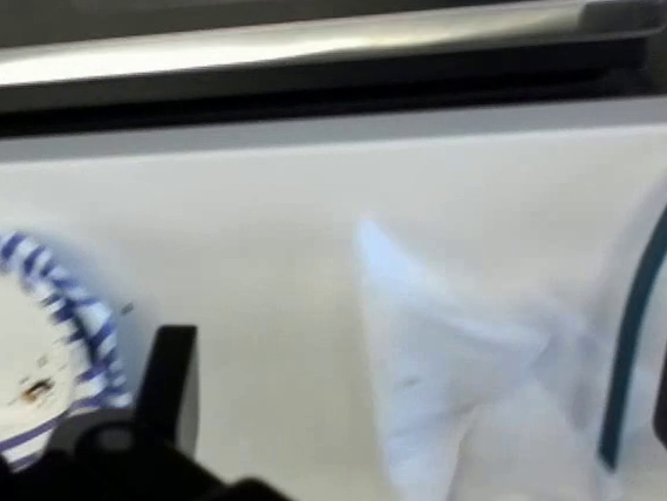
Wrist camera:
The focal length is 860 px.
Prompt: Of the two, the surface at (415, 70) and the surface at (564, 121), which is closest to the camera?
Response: the surface at (564, 121)

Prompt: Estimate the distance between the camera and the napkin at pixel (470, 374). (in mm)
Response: around 406 mm

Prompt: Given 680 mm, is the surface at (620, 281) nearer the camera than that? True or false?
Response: true

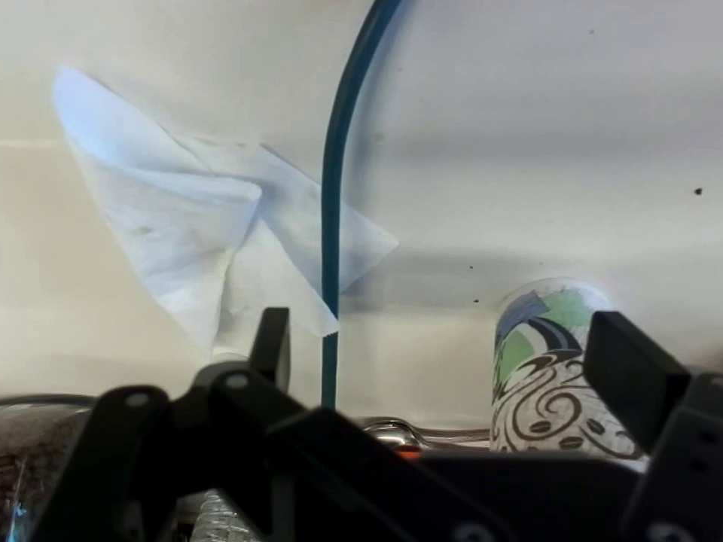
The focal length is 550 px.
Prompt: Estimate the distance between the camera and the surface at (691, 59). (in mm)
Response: around 215 mm

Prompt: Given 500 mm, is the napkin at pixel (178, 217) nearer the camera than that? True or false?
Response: true

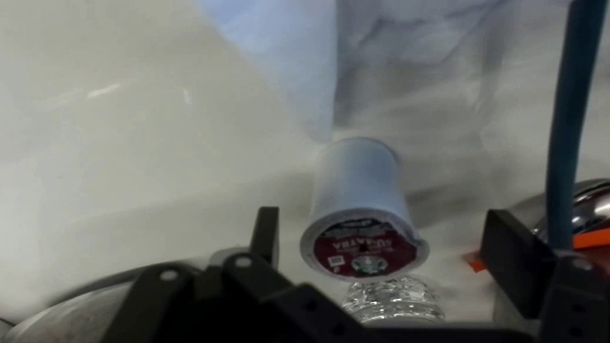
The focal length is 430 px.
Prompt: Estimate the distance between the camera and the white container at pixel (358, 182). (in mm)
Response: around 171 mm

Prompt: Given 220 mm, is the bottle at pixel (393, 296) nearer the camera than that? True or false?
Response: false

